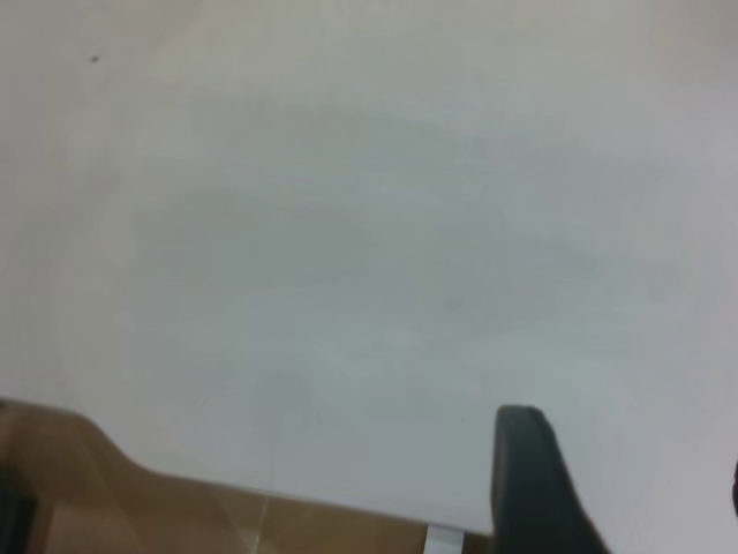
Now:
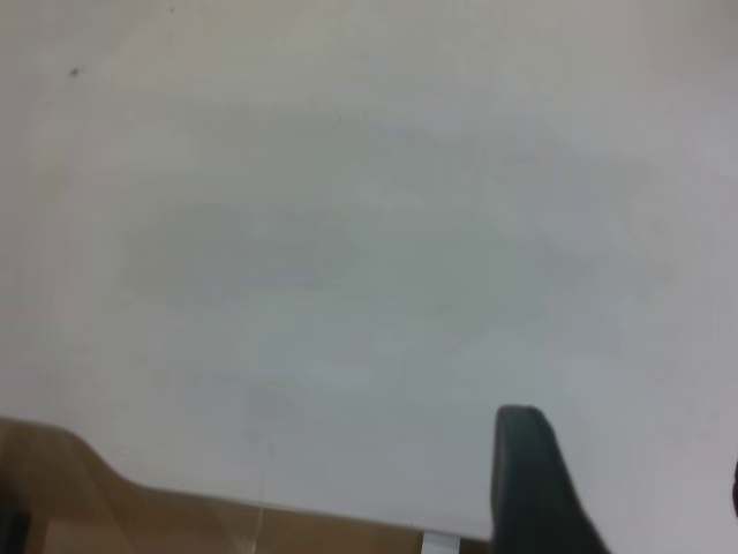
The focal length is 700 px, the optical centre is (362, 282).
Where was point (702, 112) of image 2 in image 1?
[719, 114]
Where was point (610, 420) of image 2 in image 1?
[618, 420]
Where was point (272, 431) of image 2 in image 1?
[280, 420]
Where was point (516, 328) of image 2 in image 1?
[526, 325]
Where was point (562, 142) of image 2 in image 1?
[577, 140]
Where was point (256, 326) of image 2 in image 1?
[267, 315]
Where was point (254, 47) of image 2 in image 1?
[271, 37]
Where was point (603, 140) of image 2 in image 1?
[619, 139]
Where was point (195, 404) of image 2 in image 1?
[204, 391]
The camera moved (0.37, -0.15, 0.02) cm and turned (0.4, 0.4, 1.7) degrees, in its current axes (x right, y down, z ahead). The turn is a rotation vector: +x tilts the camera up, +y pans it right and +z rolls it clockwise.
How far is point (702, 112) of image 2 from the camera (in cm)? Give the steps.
In image 1: (719, 114)
Lens distortion: small
With the camera's turn undone = (719, 114) rotated by (-0.4, -0.4, -1.7) degrees = (707, 109)
Shift in x = 707 - 702 = 5 px, too small to triangulate
Depth ~ 50.3 cm
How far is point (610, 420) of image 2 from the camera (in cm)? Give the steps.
In image 1: (618, 420)
Lens distortion: small
With the camera's turn undone = (618, 420) rotated by (-0.4, -0.4, -1.7) degrees = (617, 417)
Shift in x = 617 - 610 = 7 px, too small to triangulate
Depth ~ 42.0 cm
